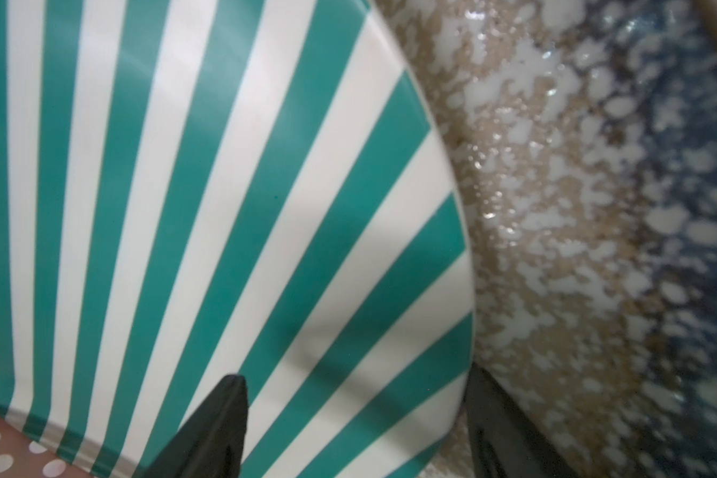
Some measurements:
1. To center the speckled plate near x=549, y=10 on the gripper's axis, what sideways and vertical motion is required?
Right by 0.037 metres and up by 0.085 metres
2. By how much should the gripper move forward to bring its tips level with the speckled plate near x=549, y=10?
0.013 metres
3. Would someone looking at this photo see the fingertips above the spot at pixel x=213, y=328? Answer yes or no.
No
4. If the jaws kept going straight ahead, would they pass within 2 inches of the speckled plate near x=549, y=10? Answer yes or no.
No
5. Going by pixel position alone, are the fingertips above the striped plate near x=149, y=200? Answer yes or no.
No
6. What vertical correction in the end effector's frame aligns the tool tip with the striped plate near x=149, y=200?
Up by 0.038 metres
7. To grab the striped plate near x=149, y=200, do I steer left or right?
Left
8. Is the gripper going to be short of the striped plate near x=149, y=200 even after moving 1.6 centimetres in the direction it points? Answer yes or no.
Yes
